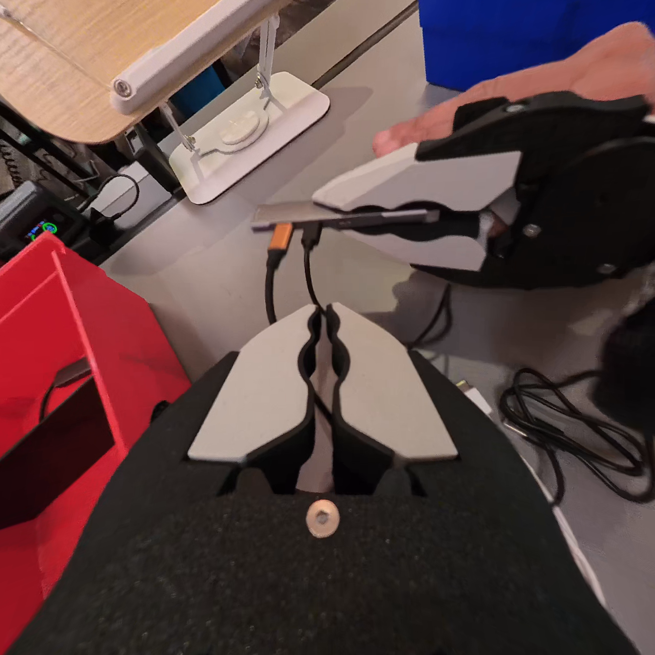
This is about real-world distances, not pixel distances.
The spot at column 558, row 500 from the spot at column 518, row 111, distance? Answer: 19.1 cm
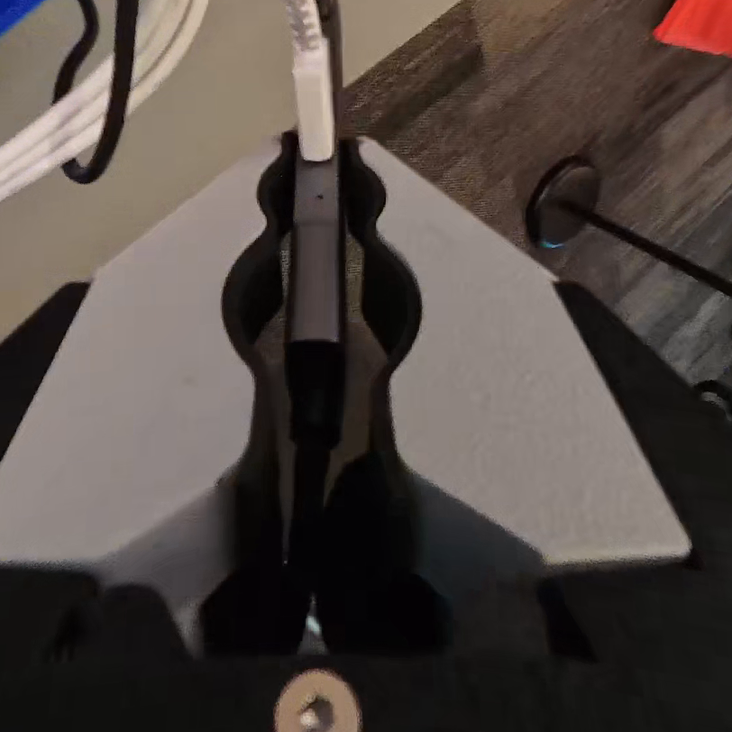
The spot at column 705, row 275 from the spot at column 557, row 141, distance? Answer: 43.0 cm
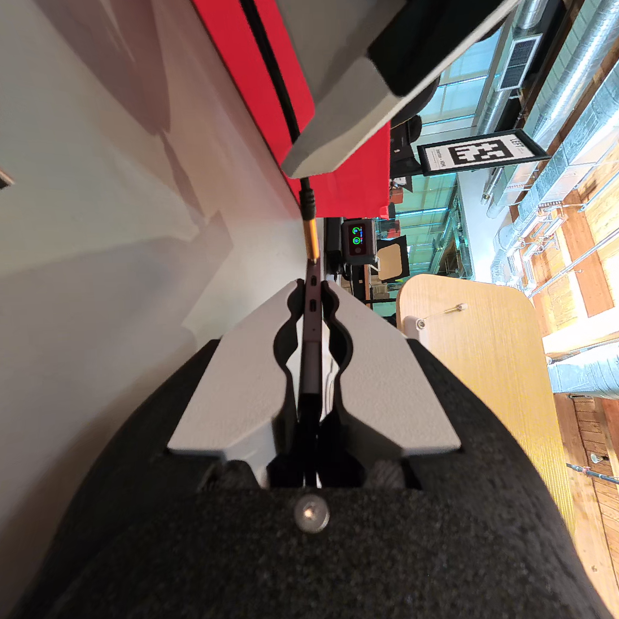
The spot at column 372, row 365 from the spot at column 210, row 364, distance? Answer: 4.7 cm
